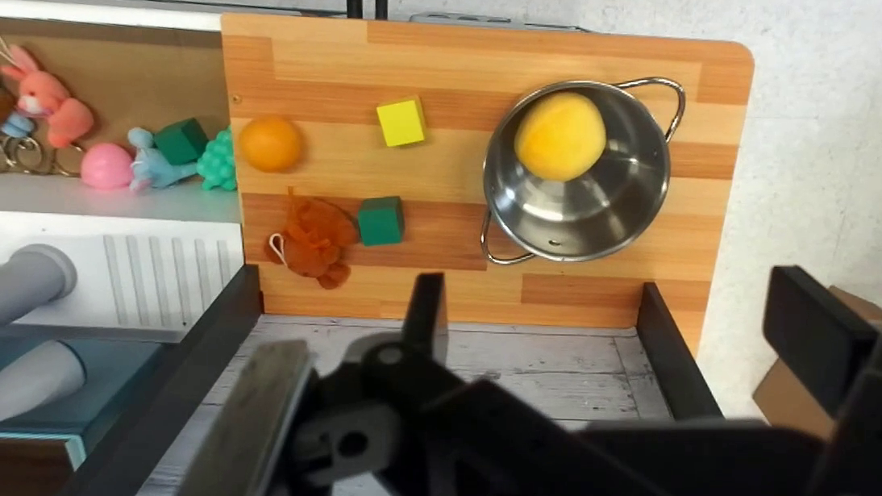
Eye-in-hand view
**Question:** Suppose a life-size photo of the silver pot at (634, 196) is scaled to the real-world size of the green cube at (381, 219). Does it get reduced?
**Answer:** yes

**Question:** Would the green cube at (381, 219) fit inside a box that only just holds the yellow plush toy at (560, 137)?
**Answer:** yes

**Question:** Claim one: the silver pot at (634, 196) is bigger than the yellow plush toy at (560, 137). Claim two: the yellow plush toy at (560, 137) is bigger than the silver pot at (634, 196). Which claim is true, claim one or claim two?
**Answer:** claim one

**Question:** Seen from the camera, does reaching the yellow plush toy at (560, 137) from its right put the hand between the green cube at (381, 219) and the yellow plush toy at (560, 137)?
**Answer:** no

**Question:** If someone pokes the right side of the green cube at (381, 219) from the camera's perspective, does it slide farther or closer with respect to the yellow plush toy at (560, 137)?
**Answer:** farther

